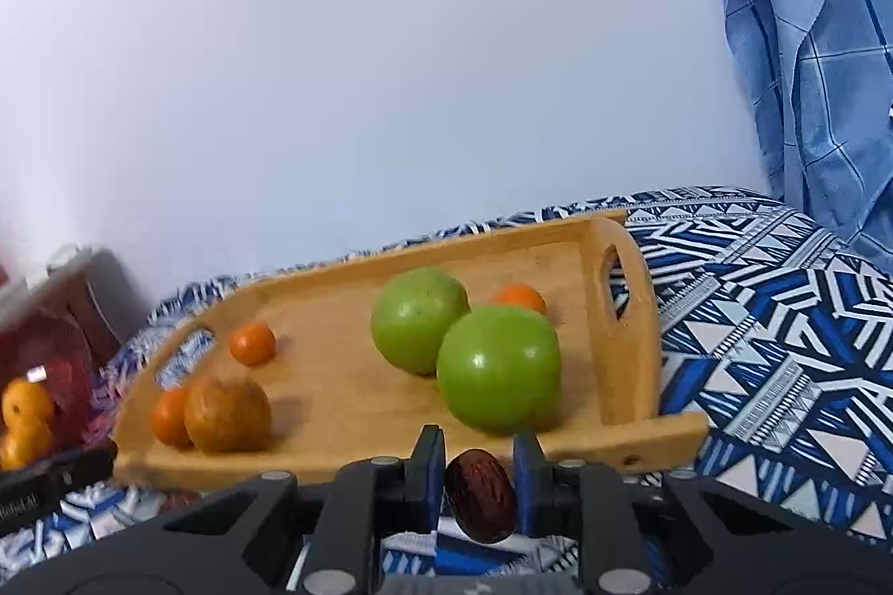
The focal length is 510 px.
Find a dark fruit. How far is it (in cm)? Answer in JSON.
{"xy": [479, 491], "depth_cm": 11.4}
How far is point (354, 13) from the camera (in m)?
0.488
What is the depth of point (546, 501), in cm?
9.4
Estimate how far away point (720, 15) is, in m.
0.469
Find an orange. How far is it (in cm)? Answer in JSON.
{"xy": [253, 341], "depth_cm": 34.6}
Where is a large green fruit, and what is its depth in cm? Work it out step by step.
Pixel: (498, 362)
Endpoints: (499, 305), (499, 432)
Span in the image = 432 − 305 = 127 px
Real span ≈ 5.4 cm
Depth = focal length × real span ÷ span in the image = 510 × 5.4 ÷ 127 = 21.7 cm
